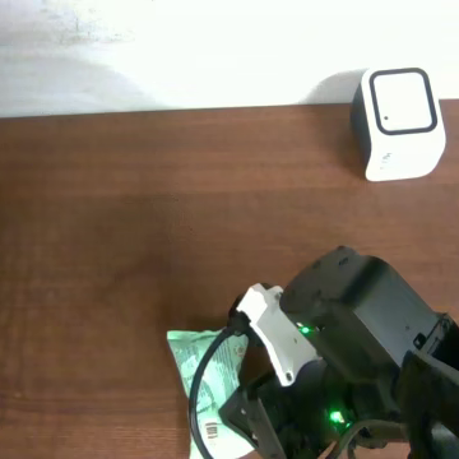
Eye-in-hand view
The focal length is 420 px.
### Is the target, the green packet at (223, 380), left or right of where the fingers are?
right

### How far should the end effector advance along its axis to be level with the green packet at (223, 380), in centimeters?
approximately 22.6 cm

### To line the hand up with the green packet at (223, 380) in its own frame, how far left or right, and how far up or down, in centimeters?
2.5 cm right and 23.5 cm down

